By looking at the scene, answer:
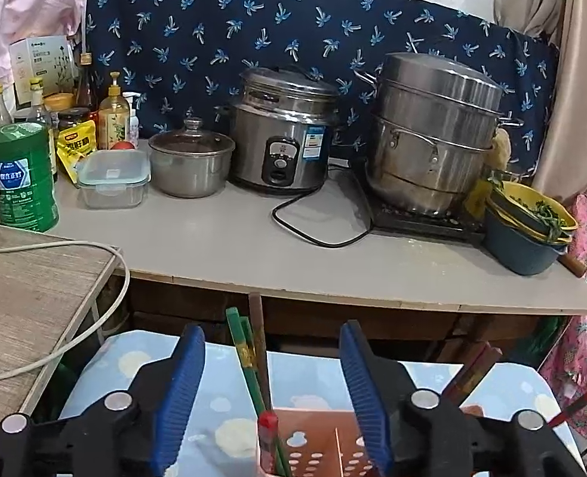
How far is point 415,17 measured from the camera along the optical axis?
84.1 cm

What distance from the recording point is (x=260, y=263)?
0.595 m

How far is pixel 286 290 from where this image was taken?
0.545 m

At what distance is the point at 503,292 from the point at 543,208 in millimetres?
199

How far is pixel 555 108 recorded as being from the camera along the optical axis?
0.845 metres

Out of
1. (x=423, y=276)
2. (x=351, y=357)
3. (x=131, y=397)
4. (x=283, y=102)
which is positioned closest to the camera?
(x=131, y=397)

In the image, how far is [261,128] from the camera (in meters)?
0.739

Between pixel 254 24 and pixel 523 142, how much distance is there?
841 millimetres

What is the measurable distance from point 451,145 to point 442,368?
0.414 m

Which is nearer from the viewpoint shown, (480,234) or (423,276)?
(423,276)

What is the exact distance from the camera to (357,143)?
3.472ft

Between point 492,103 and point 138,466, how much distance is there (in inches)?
30.99

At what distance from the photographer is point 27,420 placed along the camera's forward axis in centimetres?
6.1

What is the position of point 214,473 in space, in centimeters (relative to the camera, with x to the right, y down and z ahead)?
(-7.7, 24.0, 31.2)

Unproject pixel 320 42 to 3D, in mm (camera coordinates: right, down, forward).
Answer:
(80, -522, 881)

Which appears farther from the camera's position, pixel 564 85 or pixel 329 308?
pixel 564 85

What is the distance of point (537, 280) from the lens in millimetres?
694

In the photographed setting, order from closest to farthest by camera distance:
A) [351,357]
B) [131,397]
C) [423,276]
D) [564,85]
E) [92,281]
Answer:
[131,397]
[351,357]
[92,281]
[423,276]
[564,85]

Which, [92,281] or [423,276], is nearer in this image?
[92,281]

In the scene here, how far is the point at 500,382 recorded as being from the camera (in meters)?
0.466

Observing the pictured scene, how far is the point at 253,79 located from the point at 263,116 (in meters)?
0.088

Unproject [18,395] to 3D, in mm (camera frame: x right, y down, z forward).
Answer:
(-271, 159, 265)

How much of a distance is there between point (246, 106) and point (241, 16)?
328mm
